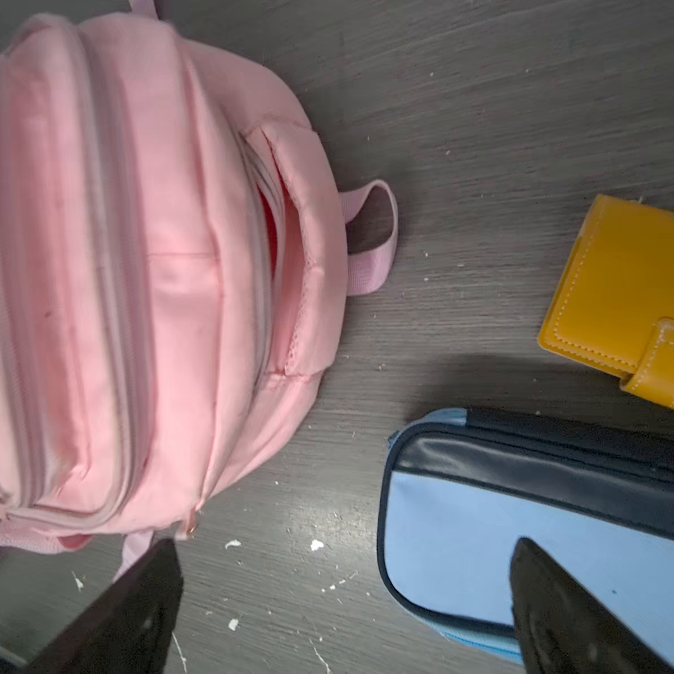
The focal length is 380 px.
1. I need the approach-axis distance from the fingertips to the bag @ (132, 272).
8.9 cm
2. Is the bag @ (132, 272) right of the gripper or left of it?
left
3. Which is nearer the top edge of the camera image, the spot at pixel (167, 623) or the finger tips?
the finger tips
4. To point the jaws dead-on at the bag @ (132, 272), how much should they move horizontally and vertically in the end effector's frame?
left 8.6 cm, then up 4.1 cm
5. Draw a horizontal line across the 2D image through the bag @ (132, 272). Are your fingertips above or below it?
below
